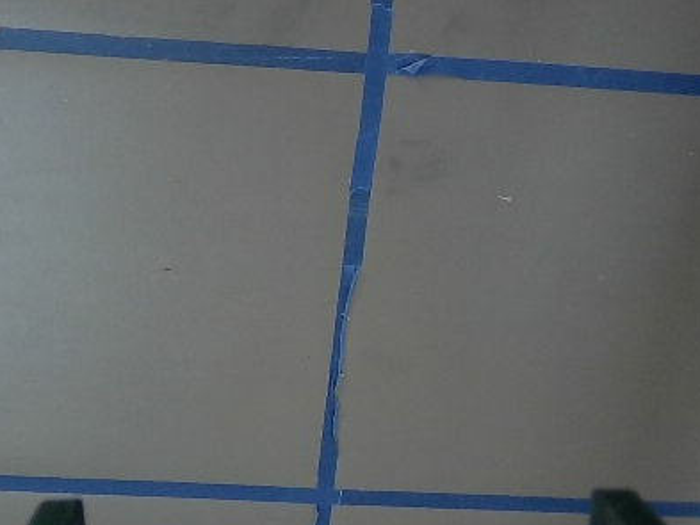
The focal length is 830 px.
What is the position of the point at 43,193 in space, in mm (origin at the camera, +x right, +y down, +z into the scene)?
(-146, -33, 382)

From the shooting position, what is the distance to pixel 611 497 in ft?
0.481

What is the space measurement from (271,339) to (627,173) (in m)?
0.194

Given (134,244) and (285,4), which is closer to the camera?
(285,4)

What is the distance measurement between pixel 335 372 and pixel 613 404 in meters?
0.152

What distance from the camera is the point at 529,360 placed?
0.448 m

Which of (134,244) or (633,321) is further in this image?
(633,321)

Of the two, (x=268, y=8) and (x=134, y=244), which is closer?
(x=268, y=8)

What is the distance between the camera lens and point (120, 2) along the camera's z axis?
35.6 centimetres

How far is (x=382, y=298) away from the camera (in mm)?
424

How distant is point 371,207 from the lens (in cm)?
40.6

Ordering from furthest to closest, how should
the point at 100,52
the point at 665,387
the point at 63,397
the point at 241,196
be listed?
the point at 665,387, the point at 63,397, the point at 241,196, the point at 100,52

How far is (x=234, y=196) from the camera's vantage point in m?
0.395

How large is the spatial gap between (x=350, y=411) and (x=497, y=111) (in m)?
0.173

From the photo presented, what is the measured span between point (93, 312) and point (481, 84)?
21.9 centimetres

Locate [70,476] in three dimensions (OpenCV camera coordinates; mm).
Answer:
(-150, 115, 438)

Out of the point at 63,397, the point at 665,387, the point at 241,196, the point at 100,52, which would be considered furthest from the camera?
the point at 665,387

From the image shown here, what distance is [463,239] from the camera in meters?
0.419

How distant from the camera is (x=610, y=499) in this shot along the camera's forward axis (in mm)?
146

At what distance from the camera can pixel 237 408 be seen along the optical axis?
436 mm

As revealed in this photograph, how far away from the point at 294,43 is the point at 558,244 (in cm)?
16.6

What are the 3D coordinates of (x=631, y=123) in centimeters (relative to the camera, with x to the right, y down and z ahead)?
(13.4, -6.7, 40.8)

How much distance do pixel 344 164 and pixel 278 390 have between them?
4.94 inches
